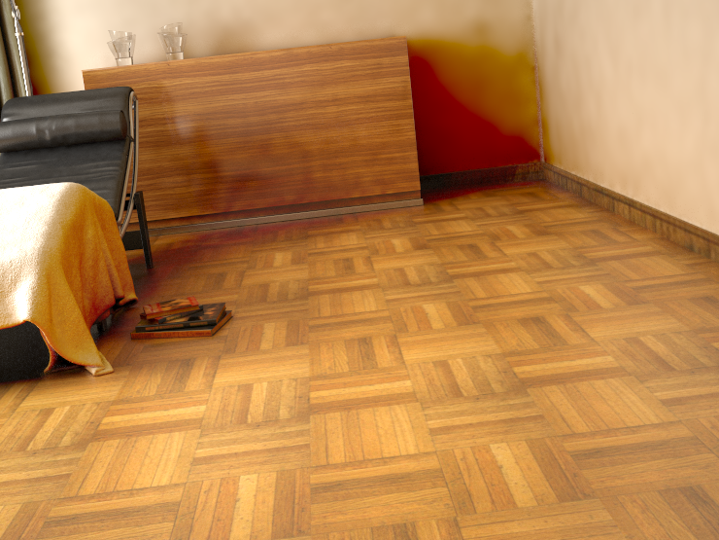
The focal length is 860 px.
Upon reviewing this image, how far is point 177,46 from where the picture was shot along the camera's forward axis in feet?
14.5

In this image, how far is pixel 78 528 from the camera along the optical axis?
167 centimetres

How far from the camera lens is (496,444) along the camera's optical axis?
5.99 feet

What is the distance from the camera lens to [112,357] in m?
2.65

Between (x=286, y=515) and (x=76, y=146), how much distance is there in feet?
8.40

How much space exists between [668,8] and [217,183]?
2409 millimetres

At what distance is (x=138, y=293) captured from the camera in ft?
11.1

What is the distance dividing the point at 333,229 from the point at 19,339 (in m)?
1.70

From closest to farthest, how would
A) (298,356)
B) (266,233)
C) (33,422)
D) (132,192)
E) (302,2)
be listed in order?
(33,422)
(298,356)
(132,192)
(266,233)
(302,2)

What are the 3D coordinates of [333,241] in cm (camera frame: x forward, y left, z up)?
(393, 12, 13)

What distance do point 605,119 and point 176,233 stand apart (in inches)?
88.7

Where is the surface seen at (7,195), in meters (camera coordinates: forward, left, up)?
(2.74, 1.13, 0.24)

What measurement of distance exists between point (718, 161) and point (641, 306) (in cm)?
64

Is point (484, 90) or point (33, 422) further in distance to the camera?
point (484, 90)

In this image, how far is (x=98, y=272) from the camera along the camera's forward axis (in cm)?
285

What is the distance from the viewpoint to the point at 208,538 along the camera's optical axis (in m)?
1.59

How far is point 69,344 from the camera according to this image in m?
2.49

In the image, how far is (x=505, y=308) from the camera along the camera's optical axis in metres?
2.70

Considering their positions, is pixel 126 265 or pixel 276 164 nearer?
pixel 126 265

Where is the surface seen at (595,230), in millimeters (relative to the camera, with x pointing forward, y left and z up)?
(3611, -991, 169)

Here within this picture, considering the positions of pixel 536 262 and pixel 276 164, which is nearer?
pixel 536 262

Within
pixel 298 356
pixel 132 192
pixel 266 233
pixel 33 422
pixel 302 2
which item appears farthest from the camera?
pixel 302 2

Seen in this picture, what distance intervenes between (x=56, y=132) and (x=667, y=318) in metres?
2.57
